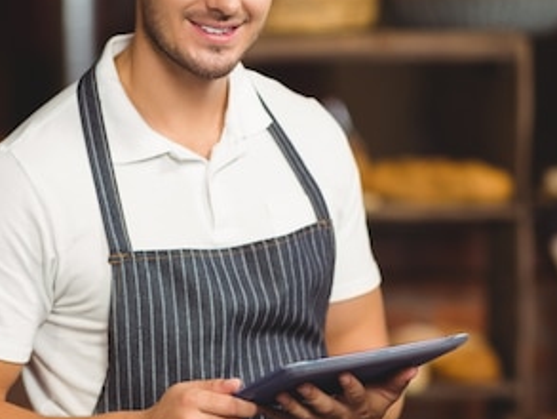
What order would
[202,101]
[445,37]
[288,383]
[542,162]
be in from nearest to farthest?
[288,383] < [202,101] < [445,37] < [542,162]

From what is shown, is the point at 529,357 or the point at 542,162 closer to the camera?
the point at 529,357

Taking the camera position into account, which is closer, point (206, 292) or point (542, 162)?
point (206, 292)

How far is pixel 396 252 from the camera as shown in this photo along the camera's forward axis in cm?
438

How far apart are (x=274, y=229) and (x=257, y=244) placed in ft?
0.14

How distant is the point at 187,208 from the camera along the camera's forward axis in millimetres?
2203

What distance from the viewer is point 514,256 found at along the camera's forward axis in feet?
13.7

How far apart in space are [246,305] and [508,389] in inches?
81.8

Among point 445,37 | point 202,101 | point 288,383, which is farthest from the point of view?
point 445,37

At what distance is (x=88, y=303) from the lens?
215cm

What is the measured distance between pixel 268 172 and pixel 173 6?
0.30 meters

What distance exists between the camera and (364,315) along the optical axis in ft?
7.91

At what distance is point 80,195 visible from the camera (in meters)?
2.15

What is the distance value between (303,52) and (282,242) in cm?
175

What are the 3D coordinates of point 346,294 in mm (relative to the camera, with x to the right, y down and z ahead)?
(97, 120, 2388)

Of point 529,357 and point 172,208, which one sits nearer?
point 172,208

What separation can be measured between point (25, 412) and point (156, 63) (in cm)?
50

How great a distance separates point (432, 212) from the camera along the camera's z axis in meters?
4.06

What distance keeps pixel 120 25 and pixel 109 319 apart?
4844 mm

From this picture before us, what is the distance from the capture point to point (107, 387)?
2.16 m

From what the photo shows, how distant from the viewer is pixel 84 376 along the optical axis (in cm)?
217

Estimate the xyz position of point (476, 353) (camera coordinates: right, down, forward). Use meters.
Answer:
(0.48, 0.35, 4.15)

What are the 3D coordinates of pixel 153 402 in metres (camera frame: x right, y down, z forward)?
(-0.16, 0.25, 2.15)
